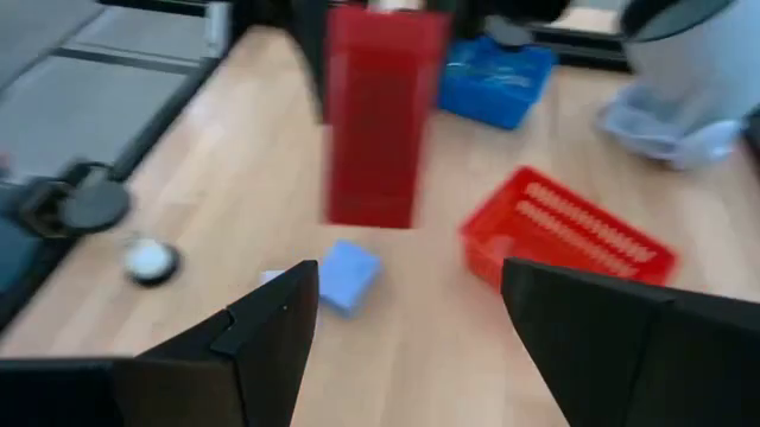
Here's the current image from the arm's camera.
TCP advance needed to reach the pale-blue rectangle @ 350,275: 200 mm
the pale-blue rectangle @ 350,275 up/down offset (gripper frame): Down: 115 mm
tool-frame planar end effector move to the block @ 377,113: Left: 11 mm, up: 45 mm
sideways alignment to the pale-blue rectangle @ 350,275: Left: 35 mm
